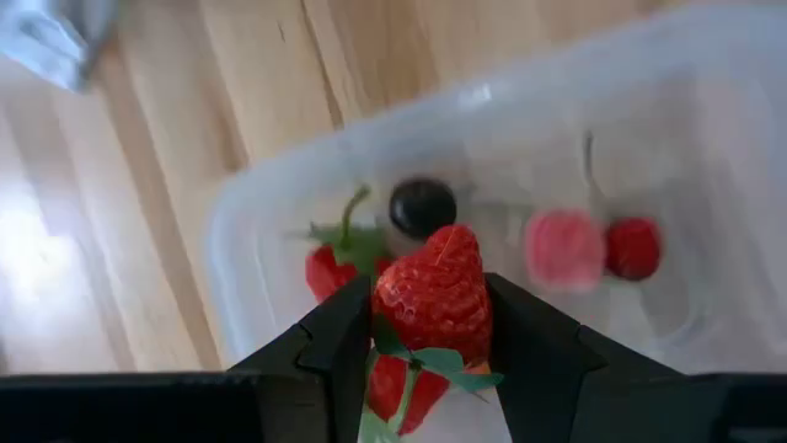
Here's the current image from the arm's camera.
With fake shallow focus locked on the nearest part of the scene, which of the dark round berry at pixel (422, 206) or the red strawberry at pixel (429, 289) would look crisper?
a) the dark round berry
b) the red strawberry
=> b) the red strawberry
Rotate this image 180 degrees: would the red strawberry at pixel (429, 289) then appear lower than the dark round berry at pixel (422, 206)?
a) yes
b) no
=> b) no
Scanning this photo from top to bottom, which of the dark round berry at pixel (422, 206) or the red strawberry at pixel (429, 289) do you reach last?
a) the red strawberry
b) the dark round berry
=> a) the red strawberry
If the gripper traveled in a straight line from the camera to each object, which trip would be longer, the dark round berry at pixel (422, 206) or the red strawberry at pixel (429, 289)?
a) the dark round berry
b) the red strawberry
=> a) the dark round berry
